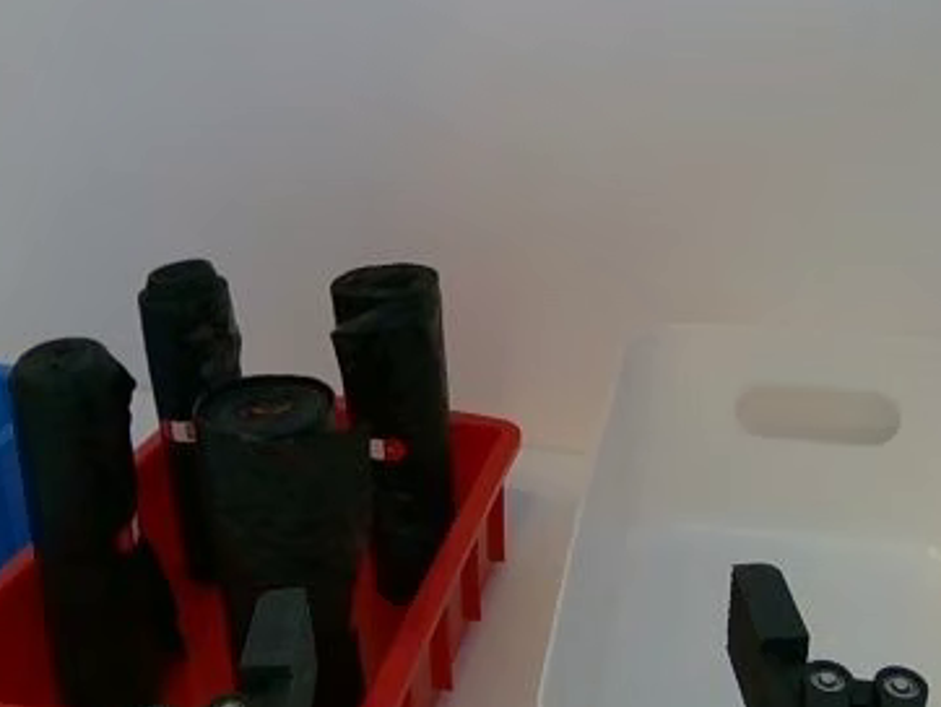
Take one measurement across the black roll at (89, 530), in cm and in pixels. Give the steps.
Physical span ≈ 3.8 cm
Edges: (32, 540), (137, 522)
Span in the image = sqrt((137 - 32)^2 + (540 - 522)^2) = 107 px
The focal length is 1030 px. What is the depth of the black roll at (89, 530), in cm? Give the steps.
Depth = focal length * physical span / span in the image = 1030 * 3.8 / 107 = 36.6 cm
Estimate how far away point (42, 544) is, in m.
0.380
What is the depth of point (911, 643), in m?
0.454
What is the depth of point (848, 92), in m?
0.501
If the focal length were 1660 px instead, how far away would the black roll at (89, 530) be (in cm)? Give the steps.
Depth = focal length * physical span / span in the image = 1660 * 3.8 / 107 = 59.0 cm
